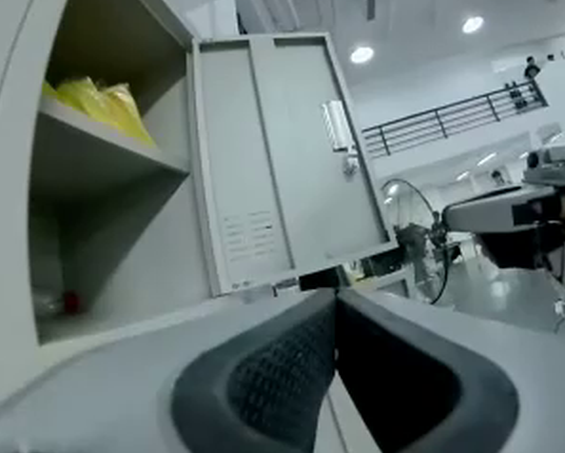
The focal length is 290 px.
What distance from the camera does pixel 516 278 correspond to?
2.912 m

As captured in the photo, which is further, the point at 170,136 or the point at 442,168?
the point at 442,168

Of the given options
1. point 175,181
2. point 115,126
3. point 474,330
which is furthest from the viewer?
point 175,181

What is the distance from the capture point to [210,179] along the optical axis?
0.404 meters

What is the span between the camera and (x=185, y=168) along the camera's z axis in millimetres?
446

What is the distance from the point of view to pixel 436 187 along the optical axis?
5617 millimetres

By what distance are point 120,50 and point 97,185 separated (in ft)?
0.748

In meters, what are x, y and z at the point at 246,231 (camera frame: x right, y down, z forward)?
(-0.050, 0.007, 0.411)

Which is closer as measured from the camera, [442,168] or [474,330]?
[474,330]

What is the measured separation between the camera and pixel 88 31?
13.55 inches

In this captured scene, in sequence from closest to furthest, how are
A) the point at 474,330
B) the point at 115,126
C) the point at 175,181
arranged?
the point at 474,330 < the point at 115,126 < the point at 175,181

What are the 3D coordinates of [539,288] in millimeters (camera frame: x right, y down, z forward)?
(2610, 818, 2394)

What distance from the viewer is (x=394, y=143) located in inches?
222.30

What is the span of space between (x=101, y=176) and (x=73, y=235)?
0.205 m

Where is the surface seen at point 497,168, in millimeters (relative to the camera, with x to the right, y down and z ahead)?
(4646, -1051, 5144)

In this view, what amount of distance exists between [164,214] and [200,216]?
0.093 meters

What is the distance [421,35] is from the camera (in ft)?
14.840

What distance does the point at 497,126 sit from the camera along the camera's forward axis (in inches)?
193.56

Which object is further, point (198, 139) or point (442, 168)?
point (442, 168)

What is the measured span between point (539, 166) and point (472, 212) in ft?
0.332

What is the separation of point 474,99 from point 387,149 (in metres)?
2.354

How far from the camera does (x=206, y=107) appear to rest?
43.0cm

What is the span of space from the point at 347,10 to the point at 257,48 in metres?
4.811
